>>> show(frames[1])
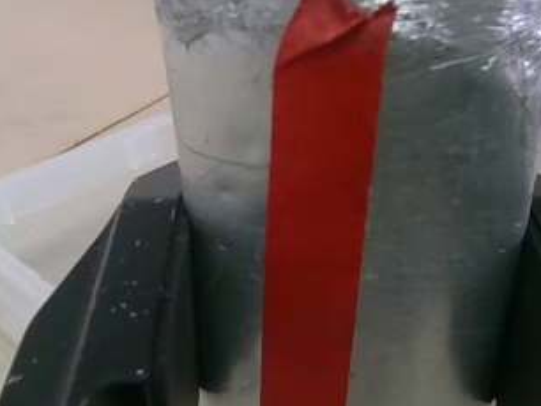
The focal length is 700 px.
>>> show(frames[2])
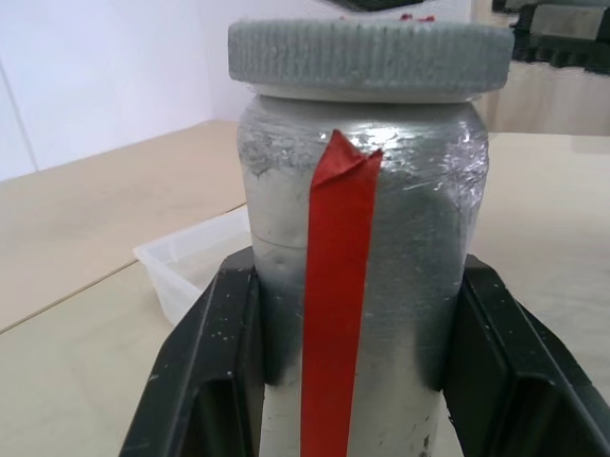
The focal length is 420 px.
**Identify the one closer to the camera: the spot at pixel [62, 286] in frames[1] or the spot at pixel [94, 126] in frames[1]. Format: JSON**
{"estimate": "spot at pixel [62, 286] in frames[1]"}

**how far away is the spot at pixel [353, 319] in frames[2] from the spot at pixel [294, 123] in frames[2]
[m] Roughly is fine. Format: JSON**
{"estimate_m": 0.03}

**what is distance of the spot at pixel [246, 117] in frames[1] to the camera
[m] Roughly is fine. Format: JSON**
{"estimate_m": 0.07}

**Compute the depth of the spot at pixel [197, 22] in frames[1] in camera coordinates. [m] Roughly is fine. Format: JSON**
{"estimate_m": 0.06}

